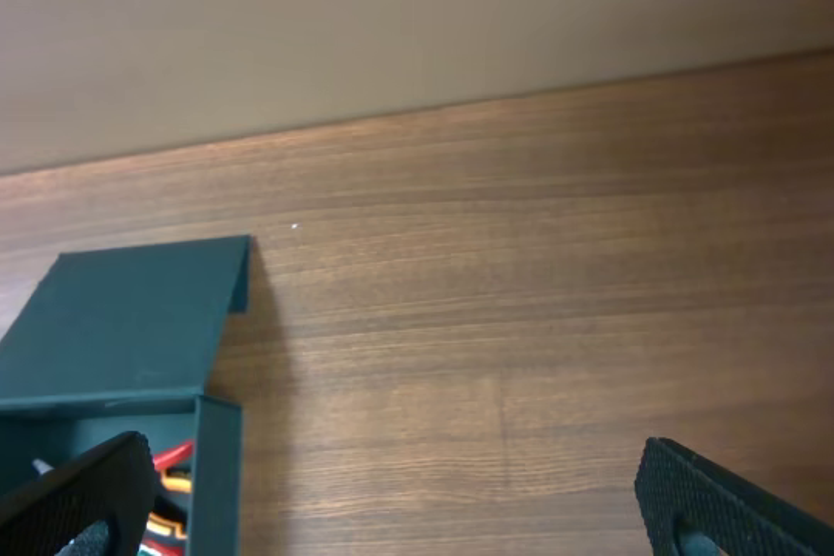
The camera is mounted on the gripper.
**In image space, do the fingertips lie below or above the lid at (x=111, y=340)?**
below

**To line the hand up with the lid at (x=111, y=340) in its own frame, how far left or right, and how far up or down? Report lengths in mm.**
239 mm left and 150 mm down

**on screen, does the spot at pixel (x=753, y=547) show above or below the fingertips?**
below

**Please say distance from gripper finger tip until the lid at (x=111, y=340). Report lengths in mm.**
about 399 mm

